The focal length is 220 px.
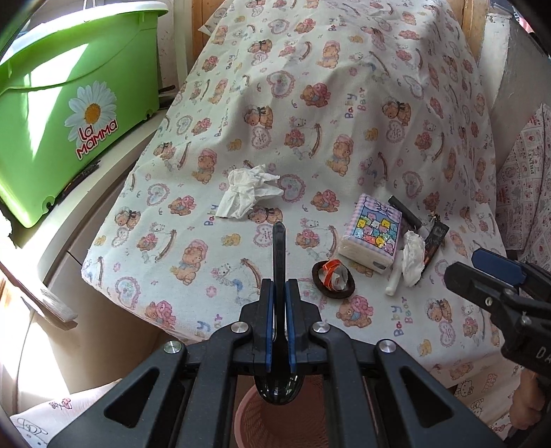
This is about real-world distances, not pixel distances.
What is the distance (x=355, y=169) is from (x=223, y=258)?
0.177 meters

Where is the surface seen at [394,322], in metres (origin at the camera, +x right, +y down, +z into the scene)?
(0.106, 0.087, 0.156)

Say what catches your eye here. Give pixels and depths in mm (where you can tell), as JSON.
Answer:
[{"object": "pink basket", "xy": [278, 420]}, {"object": "black plastic spoon", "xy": [278, 248], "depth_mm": 116}, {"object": "orange wrapper", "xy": [333, 278], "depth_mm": 169}, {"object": "patterned tissue pack", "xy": [373, 232], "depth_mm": 187}, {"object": "green La Mamma bin", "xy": [67, 111]}, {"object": "bear-print cloth", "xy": [313, 100], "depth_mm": 215}]

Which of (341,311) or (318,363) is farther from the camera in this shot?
(341,311)

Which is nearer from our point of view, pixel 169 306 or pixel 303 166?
pixel 169 306

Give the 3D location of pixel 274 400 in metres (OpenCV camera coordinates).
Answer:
(-0.001, 0.096, 0.089)

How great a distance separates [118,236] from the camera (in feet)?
0.664

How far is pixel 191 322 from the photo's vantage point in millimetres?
152

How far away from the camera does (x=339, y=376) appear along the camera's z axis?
52 mm

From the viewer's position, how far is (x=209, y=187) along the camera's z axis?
253 millimetres

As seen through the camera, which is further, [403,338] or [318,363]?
[403,338]

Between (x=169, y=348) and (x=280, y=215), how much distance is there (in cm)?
18.6

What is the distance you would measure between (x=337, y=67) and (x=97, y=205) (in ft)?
1.263

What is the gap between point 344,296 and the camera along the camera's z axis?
0.166m

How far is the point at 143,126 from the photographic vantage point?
0.361 m

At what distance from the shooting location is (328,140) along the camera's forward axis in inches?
9.31

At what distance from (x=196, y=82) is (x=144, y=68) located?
0.151m

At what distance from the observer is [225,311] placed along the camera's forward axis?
0.529ft
